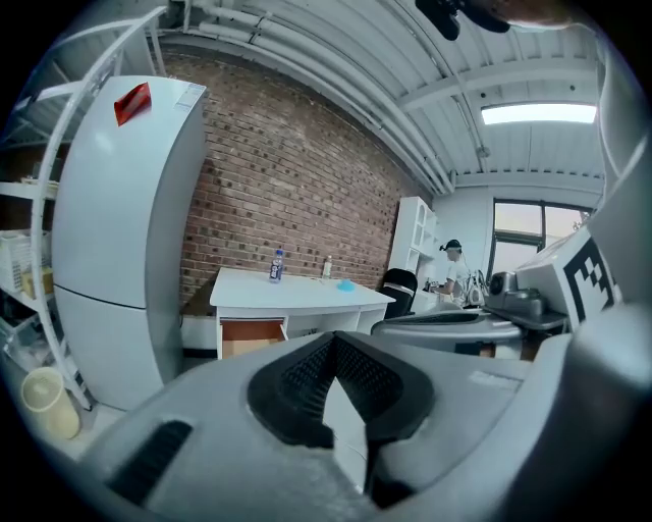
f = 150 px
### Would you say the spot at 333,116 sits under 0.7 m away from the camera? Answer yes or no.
No.

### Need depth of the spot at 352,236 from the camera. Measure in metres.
Around 1.62 m.

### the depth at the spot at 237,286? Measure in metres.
Around 0.69 m.

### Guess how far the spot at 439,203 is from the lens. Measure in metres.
Around 2.72 m.

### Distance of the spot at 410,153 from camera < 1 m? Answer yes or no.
No.

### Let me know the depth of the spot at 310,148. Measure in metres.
Around 1.19 m.

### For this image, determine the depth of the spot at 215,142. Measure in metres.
Around 0.77 m.

